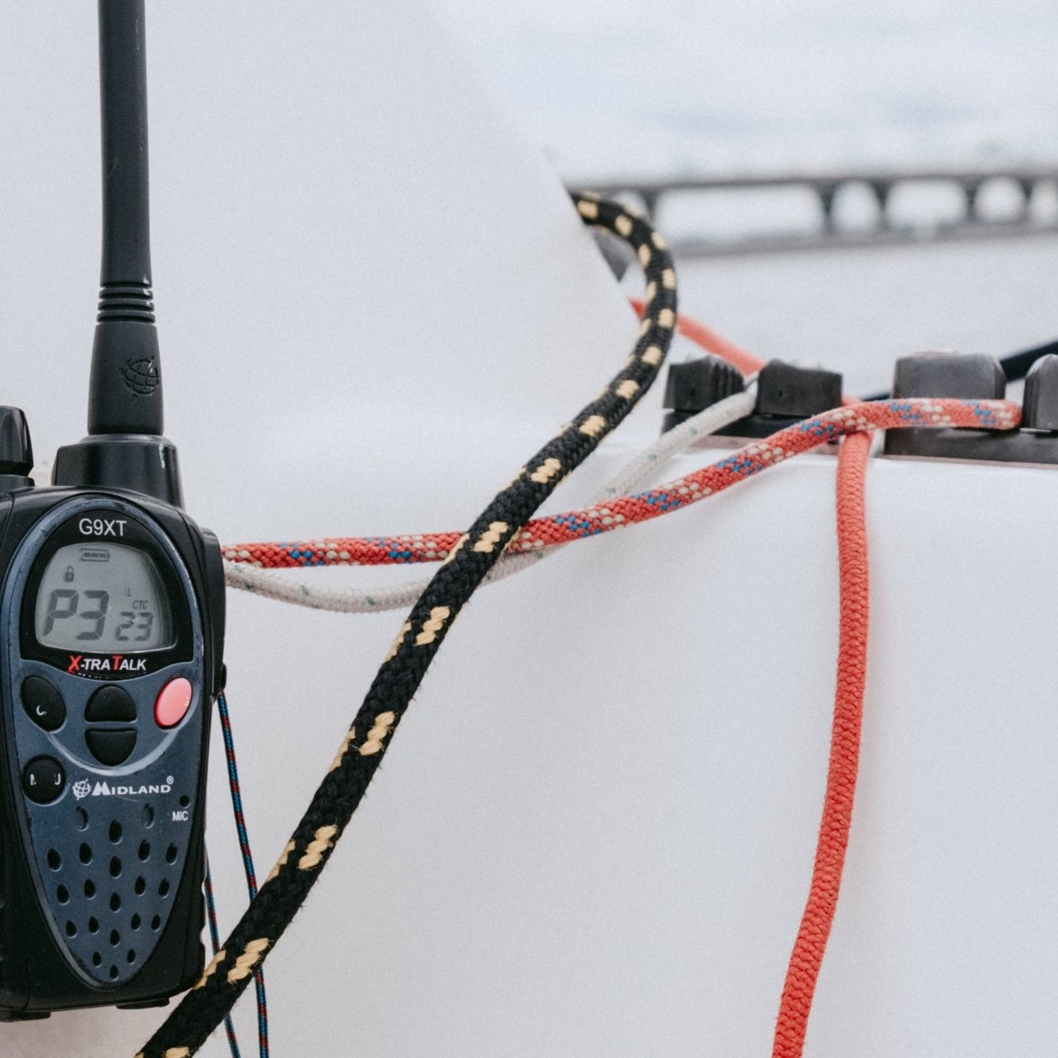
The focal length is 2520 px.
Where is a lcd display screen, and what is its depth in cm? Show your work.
Position in the image: (103, 601)
Edge pixels: (40, 592), (169, 608)
Apparent size = √((169 − 40)² + (608 − 592)²) = 130 px
True size ≈ 2.8 cm
Depth = focal length × true size ÷ apparent size = 2520 × 2.8 ÷ 130 = 54.3 cm
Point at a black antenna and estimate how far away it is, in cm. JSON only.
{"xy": [123, 227], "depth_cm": 57.4}
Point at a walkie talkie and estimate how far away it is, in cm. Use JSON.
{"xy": [76, 639], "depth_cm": 53.1}
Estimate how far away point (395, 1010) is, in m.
0.661
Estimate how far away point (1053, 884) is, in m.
0.575
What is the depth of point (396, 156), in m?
0.766
